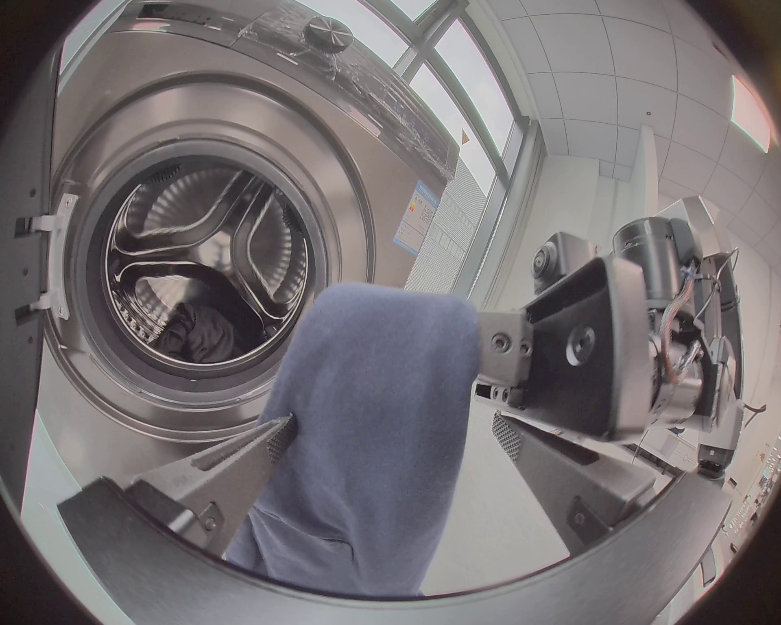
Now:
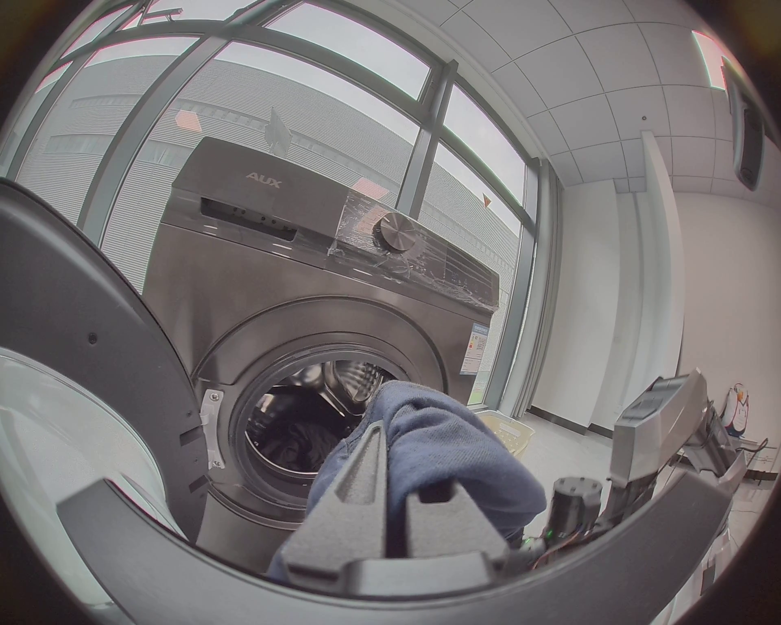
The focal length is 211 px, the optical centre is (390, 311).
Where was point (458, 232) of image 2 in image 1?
hidden
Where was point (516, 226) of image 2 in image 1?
[489, 178]
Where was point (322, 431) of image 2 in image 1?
[216, 317]
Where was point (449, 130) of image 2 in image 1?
[439, 54]
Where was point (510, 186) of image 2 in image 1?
[492, 133]
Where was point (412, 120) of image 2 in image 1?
[402, 37]
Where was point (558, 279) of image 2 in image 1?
[521, 237]
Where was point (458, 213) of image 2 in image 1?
hidden
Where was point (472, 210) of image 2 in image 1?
hidden
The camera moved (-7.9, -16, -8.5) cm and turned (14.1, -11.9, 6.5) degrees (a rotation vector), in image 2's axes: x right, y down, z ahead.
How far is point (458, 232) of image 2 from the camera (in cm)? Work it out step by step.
Match in image 1: hidden, so can't triangulate
Depth ≈ 144.1 cm
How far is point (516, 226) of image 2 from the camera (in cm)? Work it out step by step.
Match in image 1: (489, 178)
Lens distortion: too large to triangulate
Depth ≈ 188.6 cm
